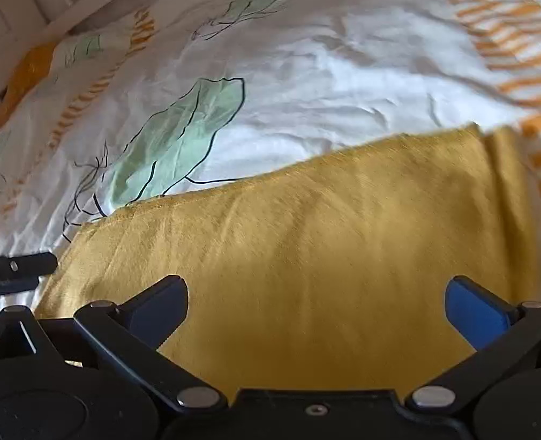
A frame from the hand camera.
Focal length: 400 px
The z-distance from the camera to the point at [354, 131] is 11.9in.
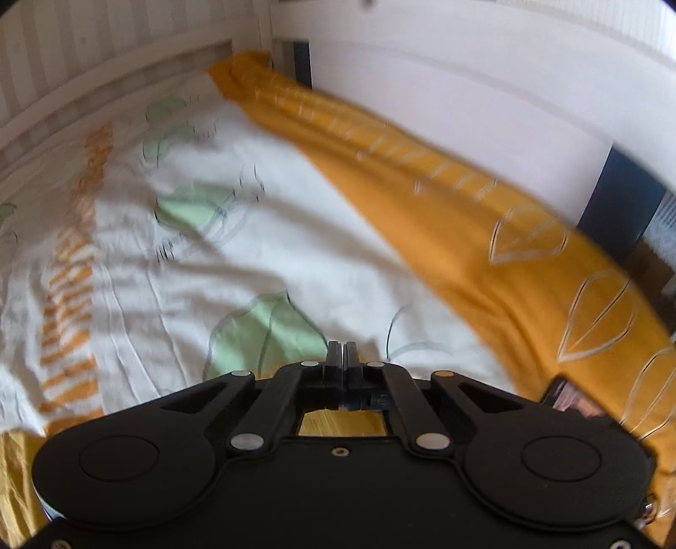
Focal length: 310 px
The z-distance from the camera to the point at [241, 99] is 23.1in.
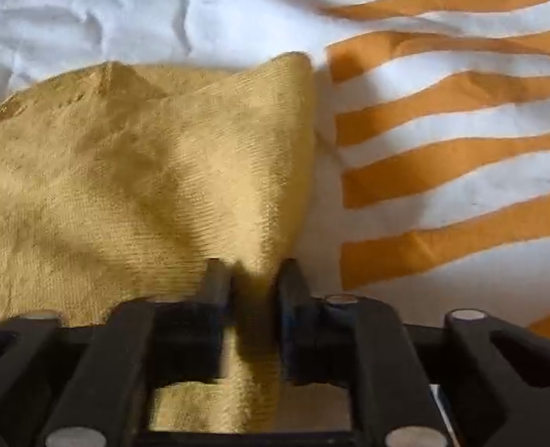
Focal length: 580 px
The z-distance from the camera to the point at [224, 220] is 6.3in.
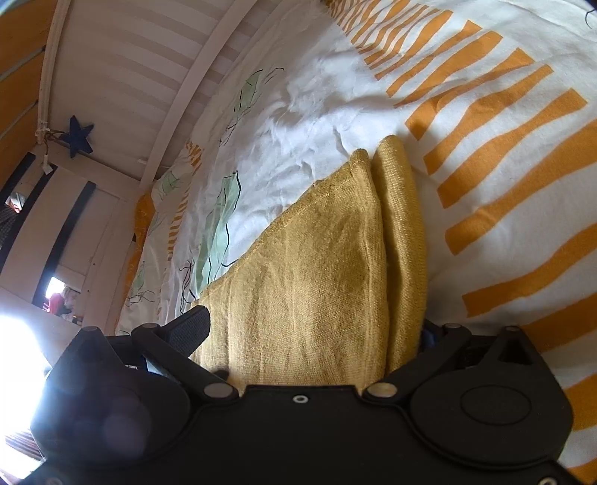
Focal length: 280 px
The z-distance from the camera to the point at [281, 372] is 6.0in.
